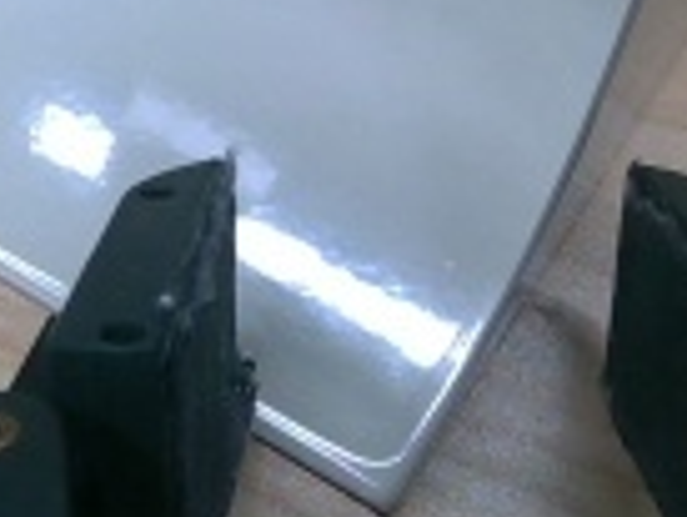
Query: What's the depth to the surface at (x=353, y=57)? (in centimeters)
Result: That's 13.1 cm.
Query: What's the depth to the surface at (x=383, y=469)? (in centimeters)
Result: That's 10.7 cm.
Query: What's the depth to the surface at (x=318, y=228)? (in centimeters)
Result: That's 12.0 cm.
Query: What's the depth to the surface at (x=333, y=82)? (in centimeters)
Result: That's 12.9 cm.
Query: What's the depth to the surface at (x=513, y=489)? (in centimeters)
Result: That's 10.6 cm.
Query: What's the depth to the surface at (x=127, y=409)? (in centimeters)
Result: That's 7.0 cm.
